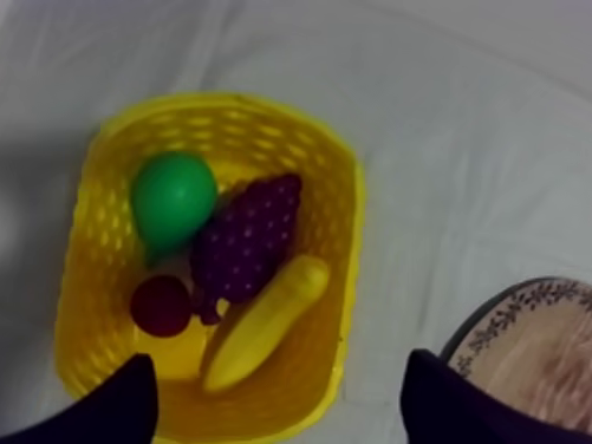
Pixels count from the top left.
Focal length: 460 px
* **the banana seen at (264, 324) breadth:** 3.4 centimeters
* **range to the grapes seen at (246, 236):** 33.9 centimeters
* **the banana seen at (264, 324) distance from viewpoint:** 32.9 centimeters
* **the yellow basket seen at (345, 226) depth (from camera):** 30.7 centimeters
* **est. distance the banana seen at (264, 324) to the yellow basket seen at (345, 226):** 9.3 centimeters
